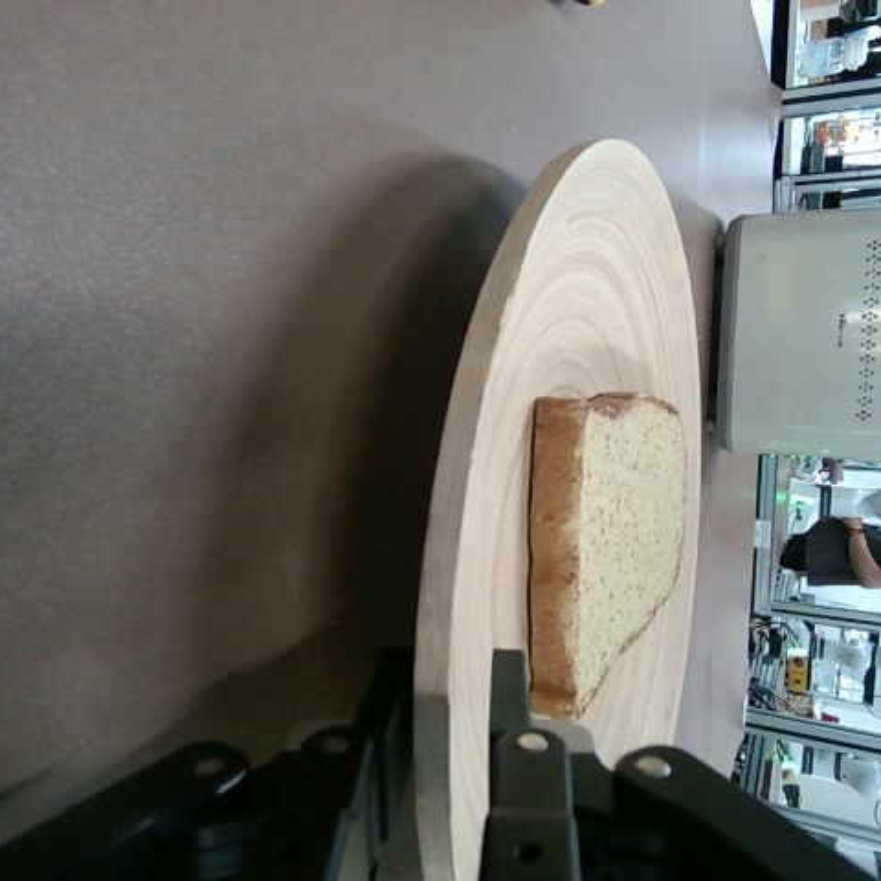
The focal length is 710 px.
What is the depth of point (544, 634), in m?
0.234
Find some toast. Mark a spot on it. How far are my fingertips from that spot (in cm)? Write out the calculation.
Where the fingertips would meet: pixel (453, 717), depth ~ 16.4 cm
Toast: pixel (613, 533), depth ~ 26.0 cm
Forward = object depth - fingertip depth = 26.0 - 16.4 = 9.6 cm
Right of the fingertips ~ 5.3 cm
Down from the fingertips ~ -3.1 cm
Distance = sqrt(forward**2 + right**2 + down**2) = sqrt(9.6**2 + 5.3**2 + (-3.1)**2) = 11.4 cm
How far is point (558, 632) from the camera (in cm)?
23.2
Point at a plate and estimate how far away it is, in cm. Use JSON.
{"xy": [536, 351], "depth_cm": 22.3}
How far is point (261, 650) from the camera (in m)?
0.153
